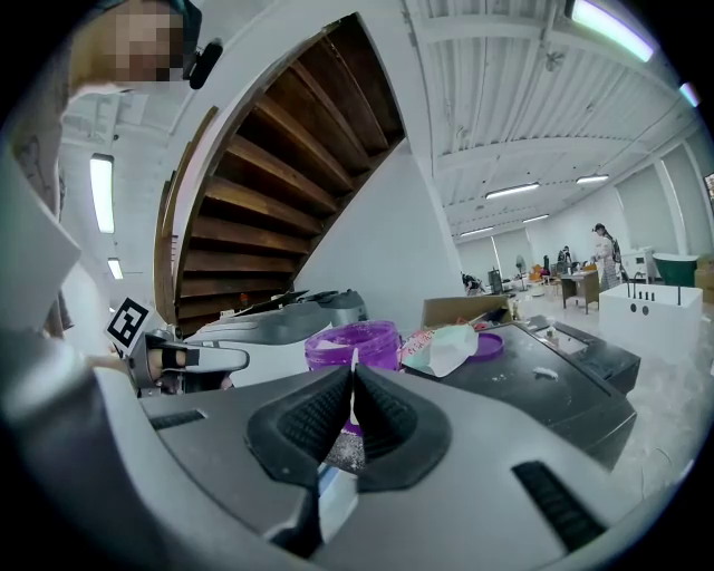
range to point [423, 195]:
57.7 inches
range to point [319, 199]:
54.8 inches
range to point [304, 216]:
59.7 inches
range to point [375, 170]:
60.1 inches
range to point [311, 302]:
28.8 inches
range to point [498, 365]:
11.7 inches
